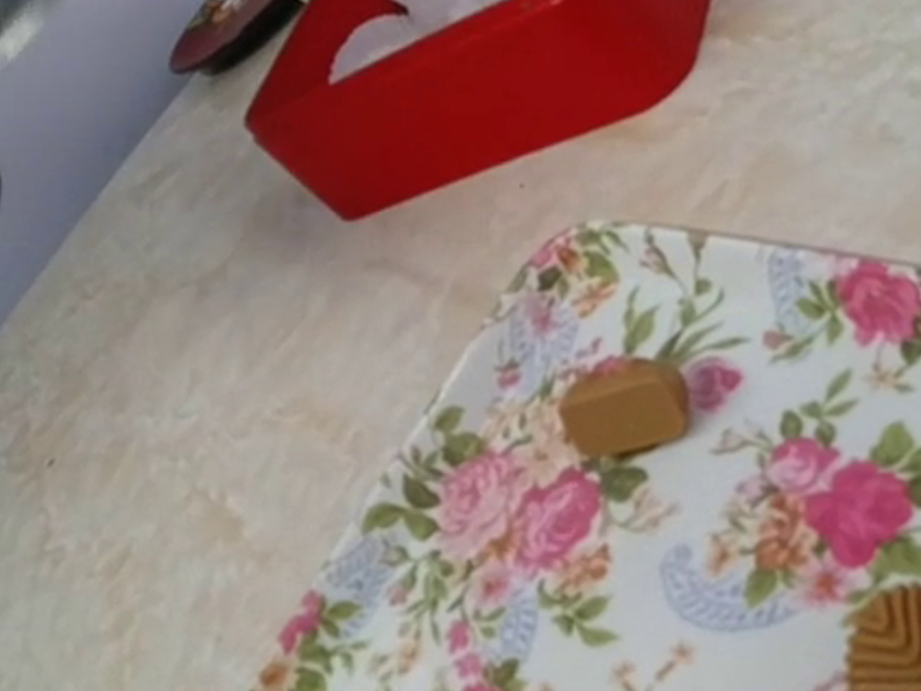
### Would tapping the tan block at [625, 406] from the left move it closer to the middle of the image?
no

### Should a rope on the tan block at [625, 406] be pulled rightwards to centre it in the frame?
no

